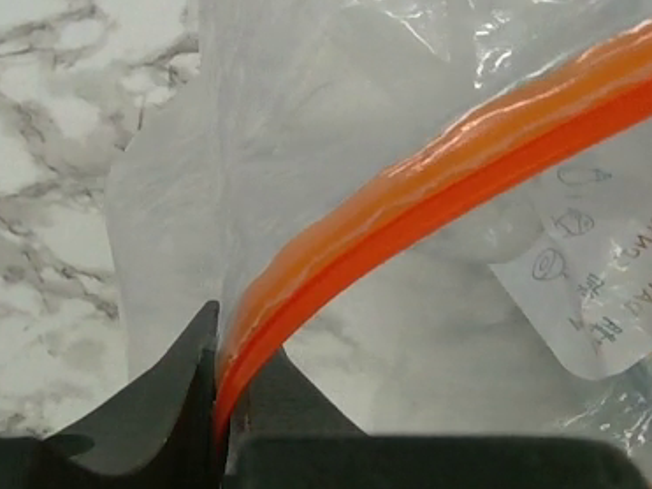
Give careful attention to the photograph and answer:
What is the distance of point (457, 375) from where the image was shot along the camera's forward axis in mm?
401

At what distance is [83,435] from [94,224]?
0.40 m

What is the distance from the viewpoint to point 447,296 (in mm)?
416

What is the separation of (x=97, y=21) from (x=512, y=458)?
0.54 m

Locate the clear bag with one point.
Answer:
[401, 13]

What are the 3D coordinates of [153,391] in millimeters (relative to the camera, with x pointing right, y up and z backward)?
(-23, -20, -92)

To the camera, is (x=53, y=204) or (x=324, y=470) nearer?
(x=324, y=470)

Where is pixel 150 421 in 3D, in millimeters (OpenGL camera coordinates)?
(-21, -21, -82)

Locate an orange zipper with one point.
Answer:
(487, 134)

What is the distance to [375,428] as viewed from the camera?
39.3 centimetres

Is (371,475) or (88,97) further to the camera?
(88,97)

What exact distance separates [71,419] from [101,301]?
0.244ft

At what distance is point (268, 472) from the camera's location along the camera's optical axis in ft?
0.11

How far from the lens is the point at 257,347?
10.3 cm

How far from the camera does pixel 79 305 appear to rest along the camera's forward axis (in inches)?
16.98

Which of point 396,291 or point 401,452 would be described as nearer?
point 401,452

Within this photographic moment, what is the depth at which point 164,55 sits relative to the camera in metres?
0.49

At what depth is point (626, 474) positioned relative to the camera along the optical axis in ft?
0.12

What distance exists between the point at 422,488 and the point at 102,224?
0.45 metres
